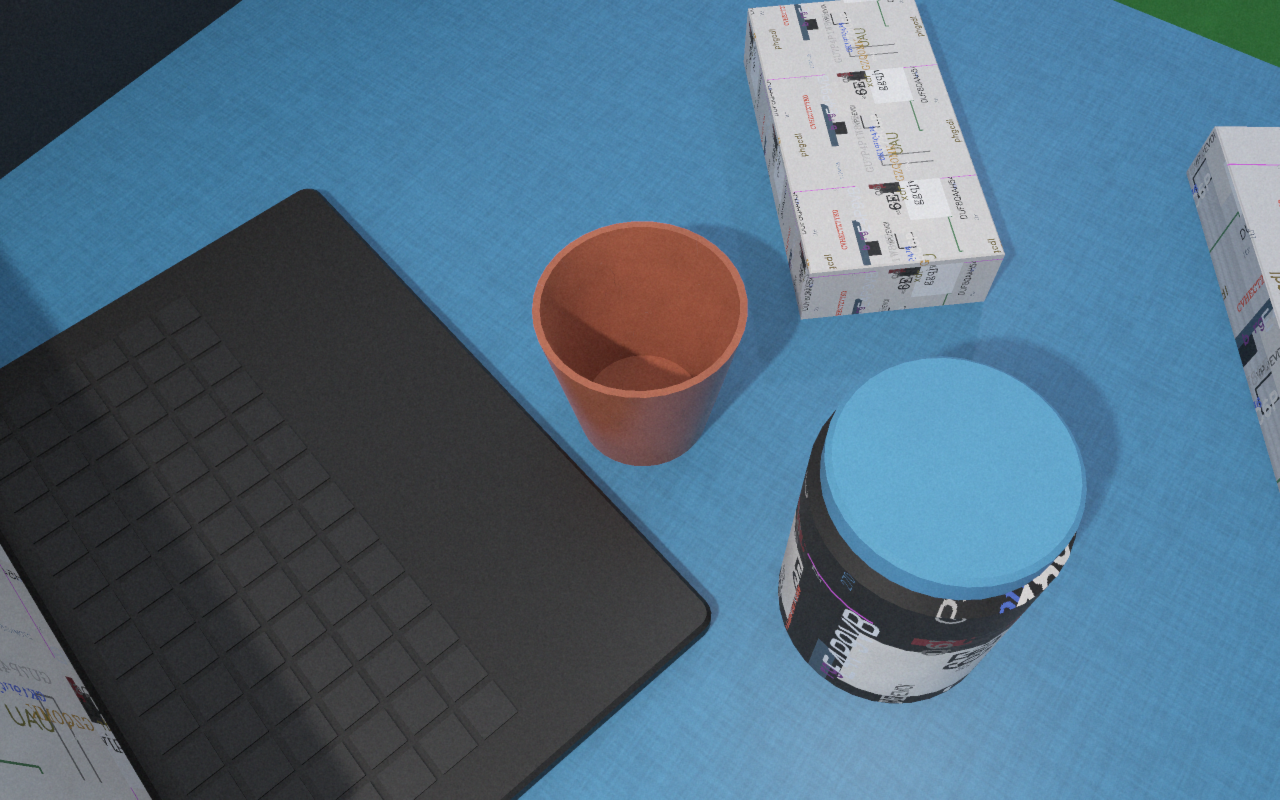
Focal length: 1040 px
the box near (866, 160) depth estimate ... 19.8 inches
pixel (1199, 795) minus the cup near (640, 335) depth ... -3.5 inches
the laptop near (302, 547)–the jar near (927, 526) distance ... 10.2 inches
